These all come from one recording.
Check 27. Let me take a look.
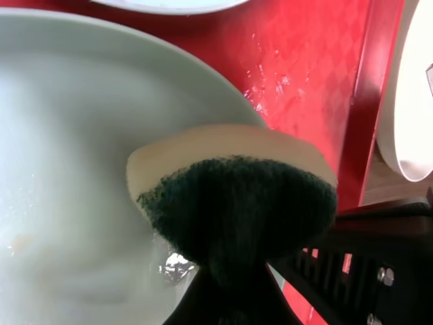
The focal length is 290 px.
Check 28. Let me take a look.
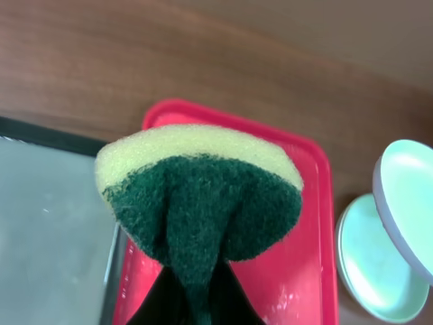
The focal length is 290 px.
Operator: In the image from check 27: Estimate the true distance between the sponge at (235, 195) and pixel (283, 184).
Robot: roughly 12 mm
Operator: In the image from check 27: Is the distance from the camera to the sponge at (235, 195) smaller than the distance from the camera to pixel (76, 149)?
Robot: yes
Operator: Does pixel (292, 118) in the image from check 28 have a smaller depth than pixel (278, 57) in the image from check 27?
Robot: no
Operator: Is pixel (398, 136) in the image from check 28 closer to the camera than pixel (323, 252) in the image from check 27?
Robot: no
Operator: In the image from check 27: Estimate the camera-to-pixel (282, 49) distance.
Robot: roughly 146 mm
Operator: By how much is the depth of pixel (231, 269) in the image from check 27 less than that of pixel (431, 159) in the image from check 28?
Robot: 303 mm
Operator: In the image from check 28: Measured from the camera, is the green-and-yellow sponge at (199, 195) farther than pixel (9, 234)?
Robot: no
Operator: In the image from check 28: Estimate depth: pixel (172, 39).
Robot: roughly 439 mm
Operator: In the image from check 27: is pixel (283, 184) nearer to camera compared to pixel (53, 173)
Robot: yes
